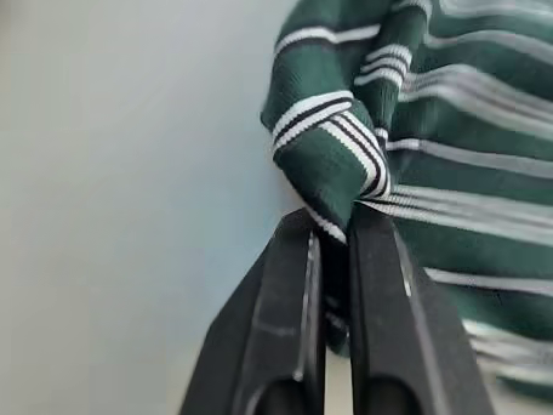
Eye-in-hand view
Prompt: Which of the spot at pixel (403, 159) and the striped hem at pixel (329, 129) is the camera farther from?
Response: The spot at pixel (403, 159) is more distant.

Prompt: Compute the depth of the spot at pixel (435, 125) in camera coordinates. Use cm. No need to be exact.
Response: The depth is 10 cm.

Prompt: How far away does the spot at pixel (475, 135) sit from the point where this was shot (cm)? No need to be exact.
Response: 10 cm.

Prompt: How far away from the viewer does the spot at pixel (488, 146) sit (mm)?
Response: Depth: 99 mm.

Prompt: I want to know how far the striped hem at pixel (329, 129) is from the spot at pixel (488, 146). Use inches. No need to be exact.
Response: My estimate is 2 in.

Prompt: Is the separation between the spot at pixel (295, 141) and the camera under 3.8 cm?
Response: no

